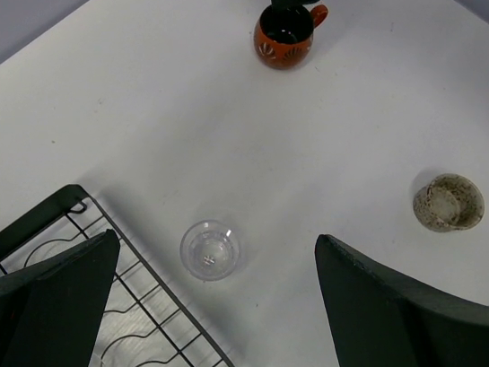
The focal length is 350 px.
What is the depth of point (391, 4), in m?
0.558
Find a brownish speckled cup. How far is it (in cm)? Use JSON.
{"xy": [449, 205], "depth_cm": 46.1}
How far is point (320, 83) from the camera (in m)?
0.509
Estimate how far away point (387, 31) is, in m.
0.542
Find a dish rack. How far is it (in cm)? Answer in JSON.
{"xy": [155, 360], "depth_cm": 39.0}
